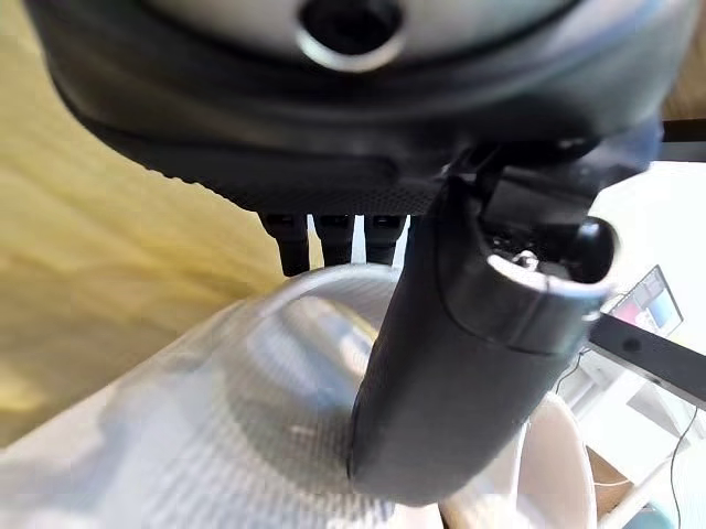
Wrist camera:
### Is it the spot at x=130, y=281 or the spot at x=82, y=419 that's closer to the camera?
spot at x=82, y=419

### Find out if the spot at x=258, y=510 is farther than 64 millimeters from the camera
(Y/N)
Y

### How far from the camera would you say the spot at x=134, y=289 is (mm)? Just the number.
132

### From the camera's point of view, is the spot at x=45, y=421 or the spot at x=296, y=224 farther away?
spot at x=296, y=224

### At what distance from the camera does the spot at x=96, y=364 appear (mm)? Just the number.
108

